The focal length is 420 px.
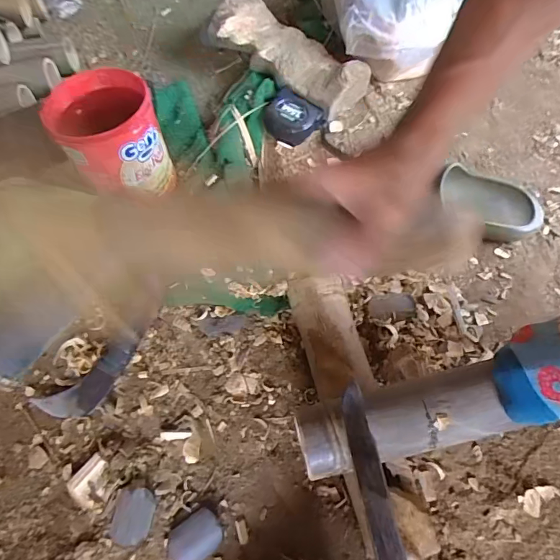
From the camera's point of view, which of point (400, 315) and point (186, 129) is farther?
point (186, 129)

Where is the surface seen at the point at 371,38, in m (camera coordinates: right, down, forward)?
(0.148, -0.388, 0.676)

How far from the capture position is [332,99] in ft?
2.25

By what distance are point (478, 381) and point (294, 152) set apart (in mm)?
446

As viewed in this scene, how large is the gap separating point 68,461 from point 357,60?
0.72 m

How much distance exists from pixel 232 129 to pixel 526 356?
0.52 metres

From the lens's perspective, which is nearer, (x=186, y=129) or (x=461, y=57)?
(x=461, y=57)

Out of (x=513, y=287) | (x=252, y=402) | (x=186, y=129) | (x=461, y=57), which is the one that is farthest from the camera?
(x=186, y=129)

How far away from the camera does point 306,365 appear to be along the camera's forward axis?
51.7cm

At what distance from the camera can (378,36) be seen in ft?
2.20

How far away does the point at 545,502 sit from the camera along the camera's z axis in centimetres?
45.4

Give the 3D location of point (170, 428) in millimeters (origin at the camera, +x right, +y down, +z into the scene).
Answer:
(-130, 178, 502)

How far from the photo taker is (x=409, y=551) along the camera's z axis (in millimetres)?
412

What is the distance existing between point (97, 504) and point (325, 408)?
277 millimetres

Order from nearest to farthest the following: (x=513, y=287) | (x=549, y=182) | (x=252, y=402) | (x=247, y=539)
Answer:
1. (x=247, y=539)
2. (x=252, y=402)
3. (x=513, y=287)
4. (x=549, y=182)

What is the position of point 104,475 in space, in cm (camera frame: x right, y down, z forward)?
(-19.9, 22.1, 47.7)

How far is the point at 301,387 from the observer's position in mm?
510

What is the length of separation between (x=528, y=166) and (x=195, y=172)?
0.52 m

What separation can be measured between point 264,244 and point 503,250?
0.47 meters

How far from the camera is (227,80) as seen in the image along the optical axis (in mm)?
793

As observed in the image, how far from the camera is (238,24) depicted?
0.73 metres

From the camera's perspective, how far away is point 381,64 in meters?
0.71

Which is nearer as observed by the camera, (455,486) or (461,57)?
(461,57)
